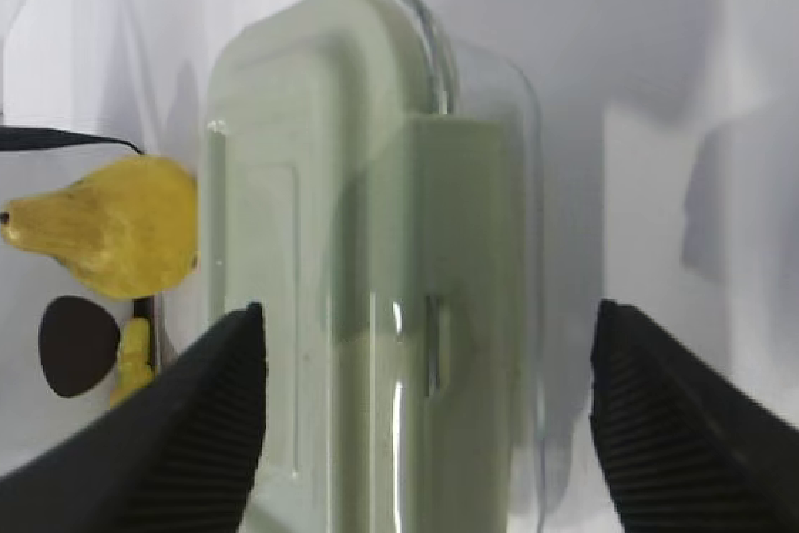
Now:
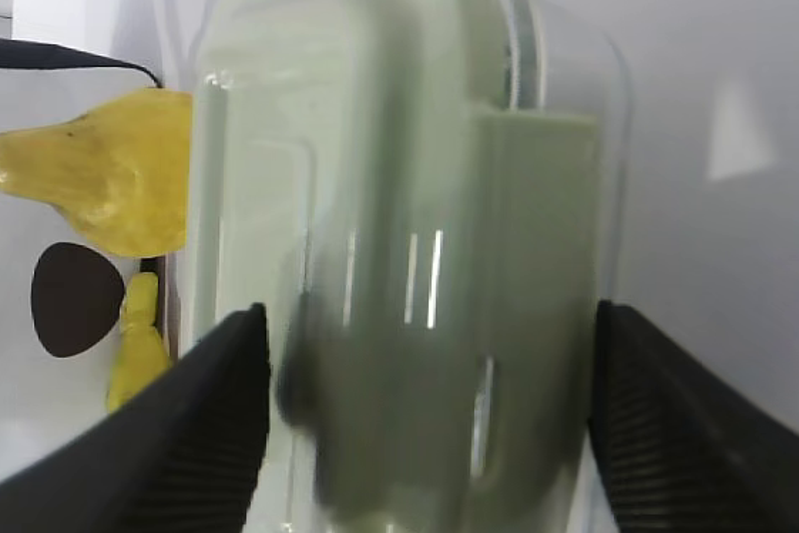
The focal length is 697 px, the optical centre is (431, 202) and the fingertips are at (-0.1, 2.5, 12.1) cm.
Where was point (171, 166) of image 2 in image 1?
[154, 215]
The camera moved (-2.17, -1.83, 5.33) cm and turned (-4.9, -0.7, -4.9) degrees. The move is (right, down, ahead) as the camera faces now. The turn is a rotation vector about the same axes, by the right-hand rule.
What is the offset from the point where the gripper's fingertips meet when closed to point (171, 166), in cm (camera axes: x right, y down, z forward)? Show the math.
Match in image 1: (154, 215)
Lens distortion: small
With the camera's turn undone = (154, 215) rotated by (4.9, 0.7, 4.9) degrees = (165, 132)
Parallax in y = 132 - 166 = -34 px
Pixels from centre = 132 - 202 = -70 px
Depth = (focal length * move down - pixels from centre * move ahead) / parallax = (697 * (-1.83) - (-70) * 5.33) / (-34) = (-1275.51 - (-373.1)) / (-34) = -902.41 / (-34) = 26.5 cm
Right of the camera = (x - centre x) * depth / focal length = (171 - 431) * 26.5 / 697 = -9.9 cm
Down from the camera = (y - centre y) * depth / focal length = (166 - 202) * 26.5 / 697 = -1.4 cm
Offset = (right, down, depth) - fingertips = (-9.9, -1.4, 26.5) - (-0.1, 2.5, 12.1) = (-9.8, -3.9, 14.4) cm
Between the fingers? no
